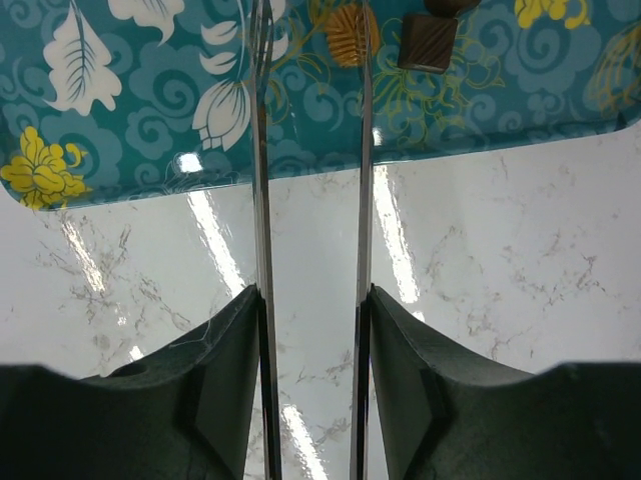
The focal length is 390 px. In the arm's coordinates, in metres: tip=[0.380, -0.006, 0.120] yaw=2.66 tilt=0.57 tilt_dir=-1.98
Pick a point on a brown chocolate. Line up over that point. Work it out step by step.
Brown chocolate: pixel (428, 35)
Where the gripper would land: (322, 224)
Error right in the picture ≈ 0.054 m
Error up in the picture ≈ 0.105 m
Picture right, in the arm's axes = (cos(yaw), sin(yaw)) = (cos(2.66), sin(2.66)) = (-0.886, 0.463)
Picture up, in the arm's axes = (-sin(yaw), cos(yaw)) = (-0.463, -0.886)
Move = error right · picture right + error up · picture up = 0.054 · (-0.886, 0.463) + 0.105 · (-0.463, -0.886) = (-0.096, -0.068) m
Goal = tip + move = (0.380, -0.006) + (-0.096, -0.068) = (0.284, -0.074) m
Distance to move = √((-0.096)² + (-0.068)²) = 0.118 m
Lined up before the move (within 0.02 m)? 0.118 ≥ 0.02, so no
